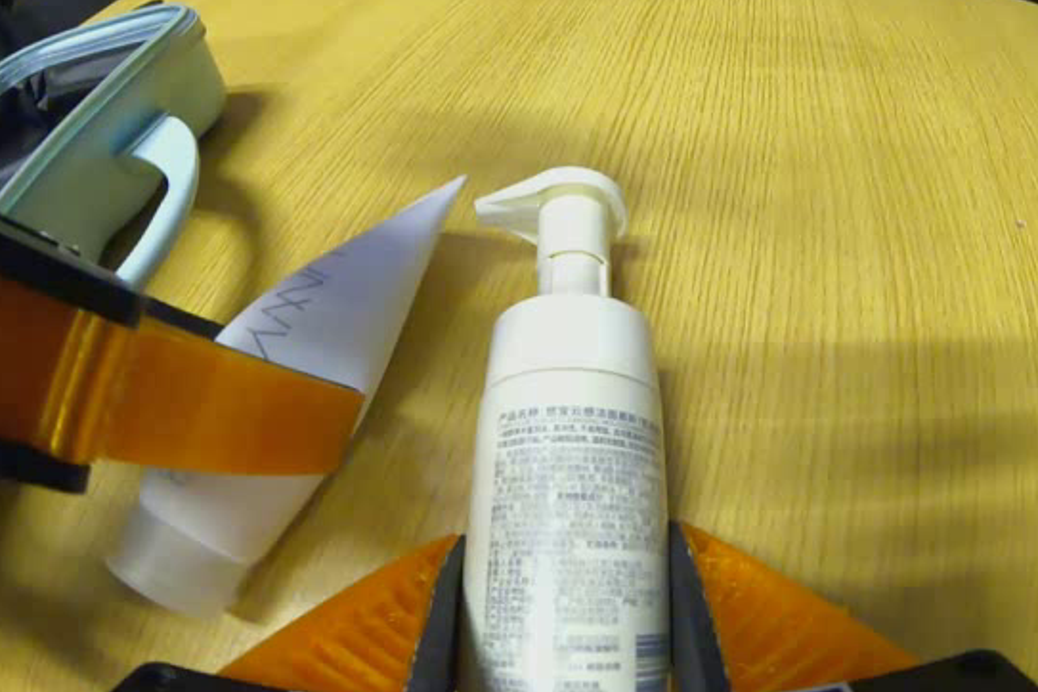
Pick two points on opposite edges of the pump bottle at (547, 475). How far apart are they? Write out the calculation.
True size: about 4.2 cm
Opposite edges: (472, 472), (667, 481)
Size in the image = sqrt((667 - 472)^2 + (481 - 472)^2) = 195 px
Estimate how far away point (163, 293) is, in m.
0.201
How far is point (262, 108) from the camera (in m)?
0.283
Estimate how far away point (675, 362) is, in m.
0.177
